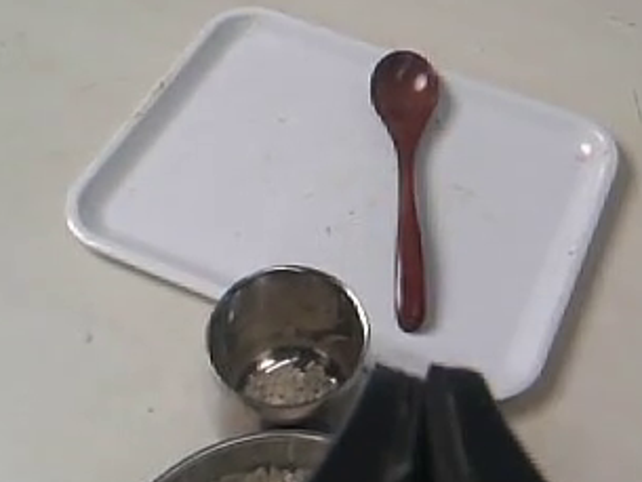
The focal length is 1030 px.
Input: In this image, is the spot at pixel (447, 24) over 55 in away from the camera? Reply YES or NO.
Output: NO
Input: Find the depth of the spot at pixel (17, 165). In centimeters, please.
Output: Somewhere near 59 cm.
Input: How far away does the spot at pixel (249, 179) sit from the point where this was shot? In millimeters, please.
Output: Roughly 576 mm.
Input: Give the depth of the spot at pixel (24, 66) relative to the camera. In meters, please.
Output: 0.63 m, roughly.
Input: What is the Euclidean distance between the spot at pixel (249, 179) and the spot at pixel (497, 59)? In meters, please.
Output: Close to 0.18 m.
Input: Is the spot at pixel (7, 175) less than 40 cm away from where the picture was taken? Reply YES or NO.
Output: NO
